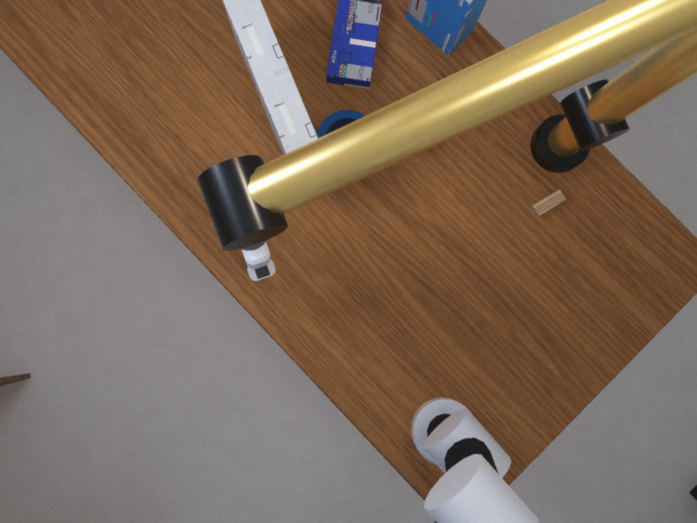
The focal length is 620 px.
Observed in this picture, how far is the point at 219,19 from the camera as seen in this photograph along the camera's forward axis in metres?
1.068

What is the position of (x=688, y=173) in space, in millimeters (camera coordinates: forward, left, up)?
(1873, -1028, 265)

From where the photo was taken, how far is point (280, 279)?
1023 mm

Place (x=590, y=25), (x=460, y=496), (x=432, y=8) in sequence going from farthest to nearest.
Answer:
1. (x=432, y=8)
2. (x=460, y=496)
3. (x=590, y=25)

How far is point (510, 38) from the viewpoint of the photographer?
1908 millimetres

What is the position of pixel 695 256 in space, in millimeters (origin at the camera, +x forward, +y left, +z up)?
(1040, -583, 8)

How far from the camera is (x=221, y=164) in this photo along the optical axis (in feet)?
2.002

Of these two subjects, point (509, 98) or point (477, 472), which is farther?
point (477, 472)

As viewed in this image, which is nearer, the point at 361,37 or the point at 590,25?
the point at 590,25

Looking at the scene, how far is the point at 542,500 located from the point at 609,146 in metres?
1.061

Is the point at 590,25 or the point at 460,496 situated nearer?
the point at 590,25

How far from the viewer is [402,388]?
3.307 ft

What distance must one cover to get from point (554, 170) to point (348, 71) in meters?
0.380

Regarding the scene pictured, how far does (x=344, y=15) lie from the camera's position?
103.9cm

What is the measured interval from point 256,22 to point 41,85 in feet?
1.421

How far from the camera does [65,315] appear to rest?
1.795 m

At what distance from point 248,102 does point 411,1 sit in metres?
0.316

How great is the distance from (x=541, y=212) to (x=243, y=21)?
55.5 cm

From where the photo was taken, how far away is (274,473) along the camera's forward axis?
1759 millimetres

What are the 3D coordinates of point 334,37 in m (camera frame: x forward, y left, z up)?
(1.035, 0.023, 0.375)

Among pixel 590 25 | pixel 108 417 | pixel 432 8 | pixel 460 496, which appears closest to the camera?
pixel 590 25

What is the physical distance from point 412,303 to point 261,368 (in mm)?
878

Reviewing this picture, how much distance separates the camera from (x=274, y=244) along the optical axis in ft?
3.376
